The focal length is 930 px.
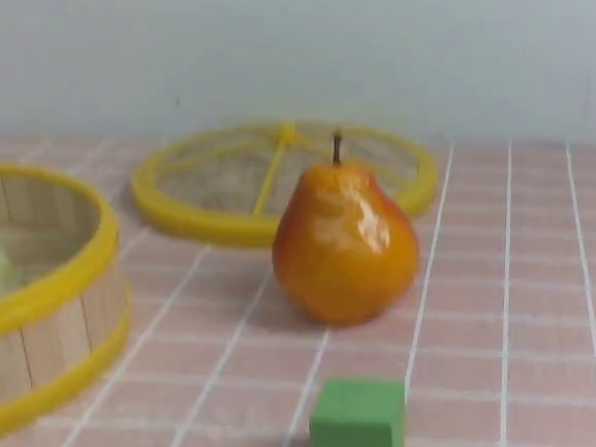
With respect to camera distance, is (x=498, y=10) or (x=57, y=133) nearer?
(x=498, y=10)

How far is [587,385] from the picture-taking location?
45.0 cm

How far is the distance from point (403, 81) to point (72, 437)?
409mm

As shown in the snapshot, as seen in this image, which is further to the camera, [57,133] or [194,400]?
[57,133]

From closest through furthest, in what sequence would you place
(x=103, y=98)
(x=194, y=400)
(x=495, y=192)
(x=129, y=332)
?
(x=194, y=400) → (x=129, y=332) → (x=495, y=192) → (x=103, y=98)

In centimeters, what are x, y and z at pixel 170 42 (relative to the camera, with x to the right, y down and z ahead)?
(-9.9, -14.3, 76.4)

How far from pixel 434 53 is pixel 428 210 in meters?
0.141

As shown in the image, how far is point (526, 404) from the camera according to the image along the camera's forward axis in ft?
1.446

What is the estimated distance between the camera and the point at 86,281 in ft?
1.553

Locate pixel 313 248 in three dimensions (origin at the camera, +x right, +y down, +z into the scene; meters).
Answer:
(0.008, 0.013, 0.490)

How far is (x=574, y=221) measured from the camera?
63.2 centimetres

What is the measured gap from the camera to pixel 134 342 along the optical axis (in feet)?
1.713

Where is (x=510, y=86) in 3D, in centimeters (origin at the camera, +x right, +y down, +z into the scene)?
(16.8, -10.9, 72.8)

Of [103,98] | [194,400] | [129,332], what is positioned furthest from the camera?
[103,98]

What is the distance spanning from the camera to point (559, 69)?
28.19 inches

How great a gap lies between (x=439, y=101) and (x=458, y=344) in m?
0.298

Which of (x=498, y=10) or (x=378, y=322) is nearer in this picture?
(x=378, y=322)

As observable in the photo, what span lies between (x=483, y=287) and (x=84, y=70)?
399 millimetres

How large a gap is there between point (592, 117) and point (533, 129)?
0.047m

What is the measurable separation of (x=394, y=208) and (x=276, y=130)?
0.279 meters

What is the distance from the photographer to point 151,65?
775 mm

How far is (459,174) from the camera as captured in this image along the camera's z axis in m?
0.724

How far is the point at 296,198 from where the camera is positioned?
50.1cm
